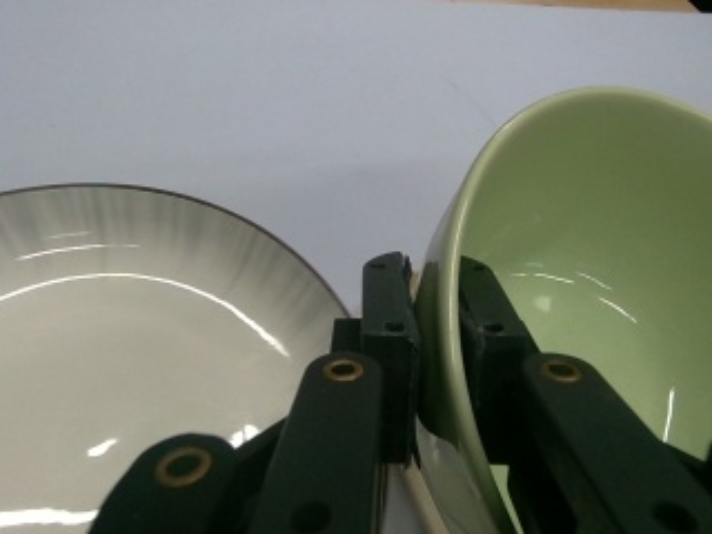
* **the surface at (668, 359) camera distance:** 13 centimeters.
* **how much farther the surface at (708, 52) is than the surface at (426, 72):** 14 centimeters.
* **distance from the surface at (426, 72) to the white plate @ (70, 334):** 26 centimeters.
* **camera-to-white plate @ (70, 334) distance:** 17 centimeters.
* **the surface at (383, 370) depth (from camera):** 8 centimeters.
